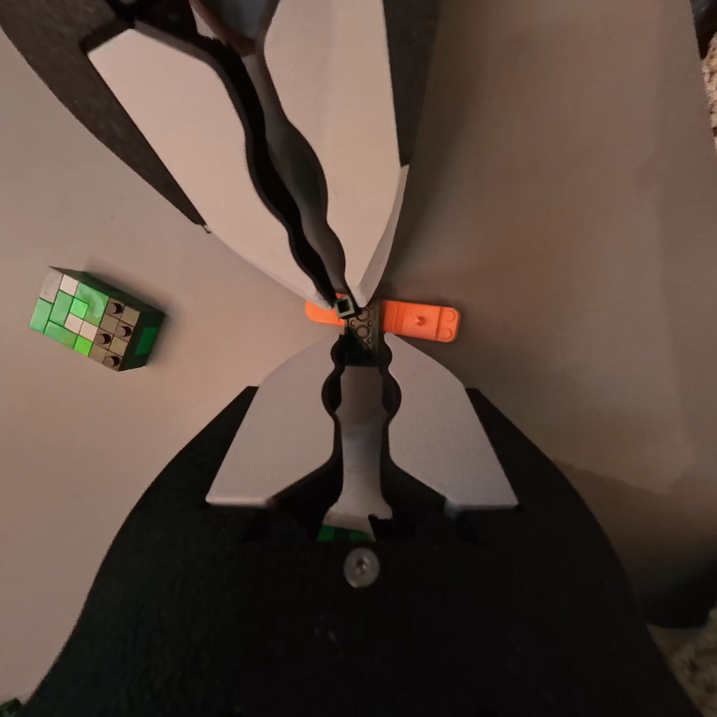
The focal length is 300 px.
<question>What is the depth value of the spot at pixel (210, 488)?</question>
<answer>6.5 cm.</answer>
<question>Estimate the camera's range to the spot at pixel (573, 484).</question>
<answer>15.6 cm.</answer>
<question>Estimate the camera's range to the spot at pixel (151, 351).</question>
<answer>16.0 cm.</answer>
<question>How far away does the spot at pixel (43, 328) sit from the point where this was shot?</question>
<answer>14.5 cm.</answer>
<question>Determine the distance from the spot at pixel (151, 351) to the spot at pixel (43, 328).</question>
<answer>4.5 cm.</answer>
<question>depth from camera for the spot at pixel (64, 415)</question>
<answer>16.9 cm.</answer>
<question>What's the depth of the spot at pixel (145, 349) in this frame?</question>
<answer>15.6 cm.</answer>
